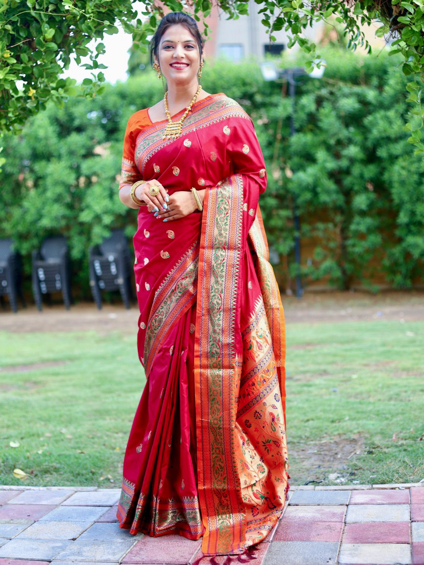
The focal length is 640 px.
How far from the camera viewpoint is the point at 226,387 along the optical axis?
260 cm

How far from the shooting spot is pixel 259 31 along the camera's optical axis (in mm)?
22125

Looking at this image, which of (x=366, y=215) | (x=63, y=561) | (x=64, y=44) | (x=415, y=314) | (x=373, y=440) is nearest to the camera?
(x=63, y=561)

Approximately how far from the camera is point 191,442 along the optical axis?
8.58 ft

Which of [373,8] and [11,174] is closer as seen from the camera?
[373,8]

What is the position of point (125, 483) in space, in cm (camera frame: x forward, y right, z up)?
(272, -37, -85)

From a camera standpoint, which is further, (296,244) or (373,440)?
(296,244)

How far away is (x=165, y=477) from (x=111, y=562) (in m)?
0.39

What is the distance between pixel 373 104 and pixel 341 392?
6.09 meters

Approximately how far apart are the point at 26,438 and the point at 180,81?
2.56m

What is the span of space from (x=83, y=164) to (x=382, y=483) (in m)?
8.12

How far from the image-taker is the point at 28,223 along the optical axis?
10.4 m

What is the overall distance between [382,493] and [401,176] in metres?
7.02

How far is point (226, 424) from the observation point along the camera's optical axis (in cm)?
258

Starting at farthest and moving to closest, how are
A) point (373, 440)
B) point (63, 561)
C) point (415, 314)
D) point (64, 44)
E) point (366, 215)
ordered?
point (366, 215)
point (415, 314)
point (373, 440)
point (64, 44)
point (63, 561)

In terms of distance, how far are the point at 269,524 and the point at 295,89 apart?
8.56 metres

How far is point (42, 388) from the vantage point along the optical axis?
5410 millimetres

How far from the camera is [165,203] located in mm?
2611

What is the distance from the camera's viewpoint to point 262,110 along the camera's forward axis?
33.2 ft

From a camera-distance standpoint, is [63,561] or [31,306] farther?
[31,306]

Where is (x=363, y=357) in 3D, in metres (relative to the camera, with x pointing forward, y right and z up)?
(5.91, 1.40, -0.69)

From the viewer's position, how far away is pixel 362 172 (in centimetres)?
956

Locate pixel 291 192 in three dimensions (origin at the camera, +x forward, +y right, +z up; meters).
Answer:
(10.02, 1.24, 1.40)
